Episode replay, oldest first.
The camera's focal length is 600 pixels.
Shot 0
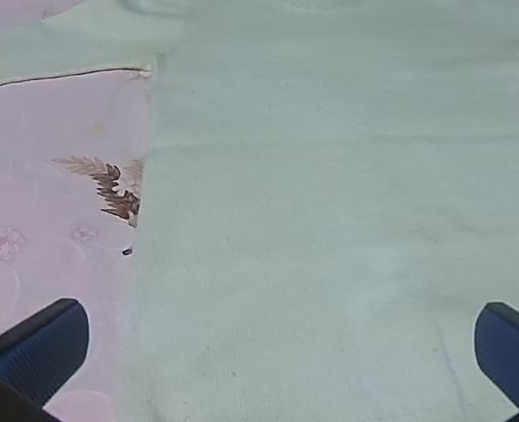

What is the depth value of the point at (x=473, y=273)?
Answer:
~361 mm.
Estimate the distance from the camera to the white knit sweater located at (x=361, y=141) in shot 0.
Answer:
~453 mm.
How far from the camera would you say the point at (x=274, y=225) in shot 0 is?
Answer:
~396 mm.
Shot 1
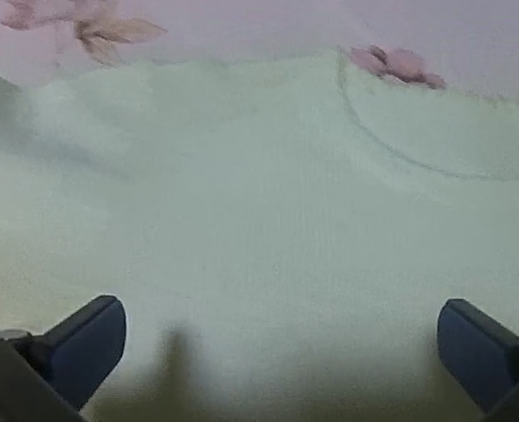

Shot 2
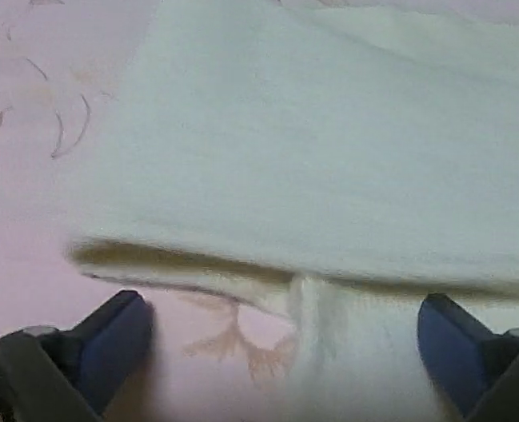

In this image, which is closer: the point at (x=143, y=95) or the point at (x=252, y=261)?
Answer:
The point at (x=252, y=261).
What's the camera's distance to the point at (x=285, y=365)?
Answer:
~148 mm.
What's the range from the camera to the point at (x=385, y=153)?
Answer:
~194 mm.
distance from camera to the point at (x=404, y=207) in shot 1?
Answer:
~242 mm.
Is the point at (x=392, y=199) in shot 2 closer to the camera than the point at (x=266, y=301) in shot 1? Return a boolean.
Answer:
True
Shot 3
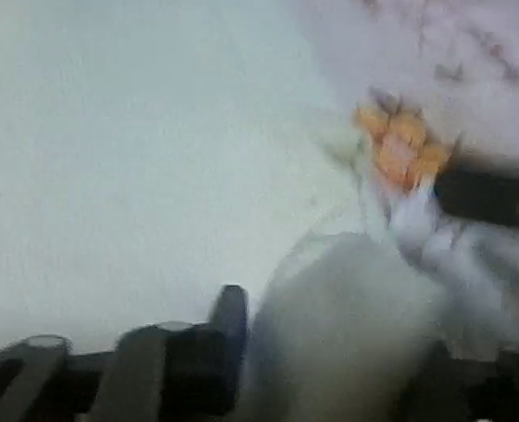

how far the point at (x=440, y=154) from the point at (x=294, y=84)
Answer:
~78 mm.
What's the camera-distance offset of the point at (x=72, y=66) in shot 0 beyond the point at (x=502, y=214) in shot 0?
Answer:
~151 mm.
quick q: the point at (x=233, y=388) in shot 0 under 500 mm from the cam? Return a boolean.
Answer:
True
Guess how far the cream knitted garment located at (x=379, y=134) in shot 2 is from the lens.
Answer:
~200 mm.
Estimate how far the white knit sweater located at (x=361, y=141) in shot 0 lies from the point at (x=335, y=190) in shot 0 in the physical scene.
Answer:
~58 mm.
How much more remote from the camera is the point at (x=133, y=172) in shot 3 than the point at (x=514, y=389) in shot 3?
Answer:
~101 mm.
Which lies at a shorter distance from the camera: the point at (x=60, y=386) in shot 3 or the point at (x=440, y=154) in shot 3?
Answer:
The point at (x=60, y=386) in shot 3.
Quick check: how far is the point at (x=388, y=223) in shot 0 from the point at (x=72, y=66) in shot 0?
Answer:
~342 mm.
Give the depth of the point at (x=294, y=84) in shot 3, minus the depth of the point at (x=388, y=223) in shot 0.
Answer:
-129 mm.
